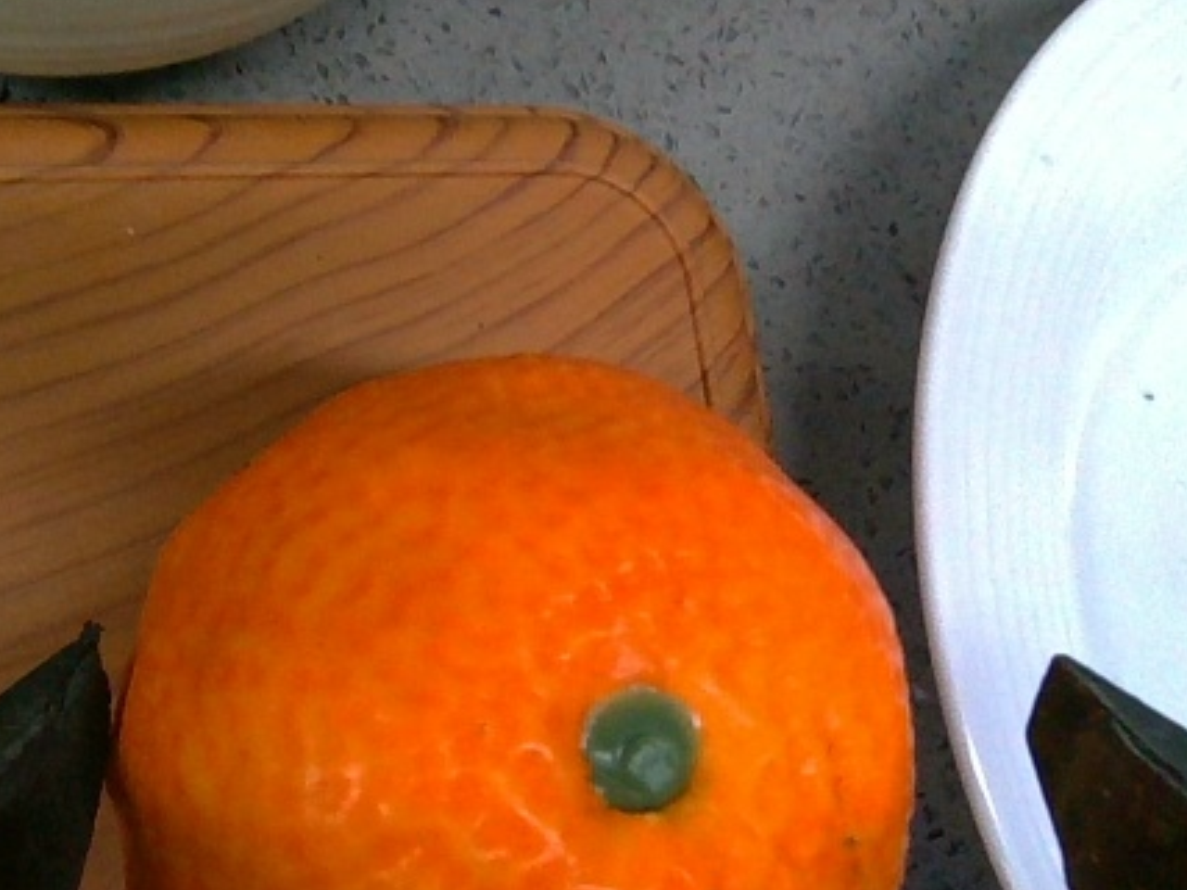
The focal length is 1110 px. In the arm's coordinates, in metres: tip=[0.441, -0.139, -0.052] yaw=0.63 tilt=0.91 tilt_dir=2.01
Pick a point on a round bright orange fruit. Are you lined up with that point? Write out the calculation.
Round bright orange fruit: at (521, 749)
Where the gripper would land if lowered straight down: (572, 687)
Gap right in the image ≈ -0.013 m
Gap up in the image ≈ -0.009 m
Image right, in the arm's axes = (cos(yaw), sin(yaw)) = (cos(0.63), sin(0.63)) = (0.808, 0.589)
Image up, in the arm's axes = (-sin(yaw), cos(yaw)) = (-0.589, 0.808)
Move = gap right × image right + gap up × image up = -0.013 × (0.808, 0.589) + (-0.009) × (-0.589, 0.808) = (-0.005, -0.015) m
New position = tip + move = (0.441, -0.139) + (-0.005, -0.015) = (0.436, -0.154) m
Length of the move = √((-0.005)² + (-0.015)²) = 0.016 m
Lined up (within 0.02 m)? 0.016 < 0.02, so yes
